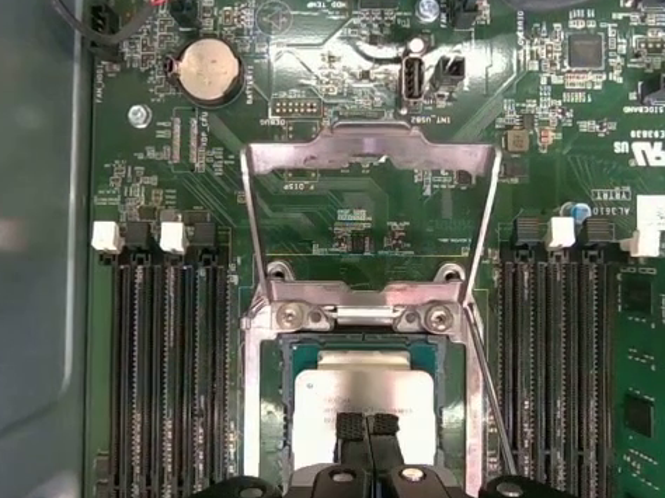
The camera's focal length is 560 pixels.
Question: Judging from the image, how far is the point at <521, 264> from the cpu cover located at <452, 150>?
Answer: 4.2 cm.

Question: Estimate how far the point at <352, 483> lies from the point at <563, 97> in the physical scene.
Answer: 13.6 cm.

Question: Tell me the distance from the camera to the cpu cover located at <452, 150>.
Answer: 17.1 cm.

Question: Is the point at <305, 147> more remote from the camera than the point at <352, 483>? Write 1 for yes and 0 for no.
Answer: 1

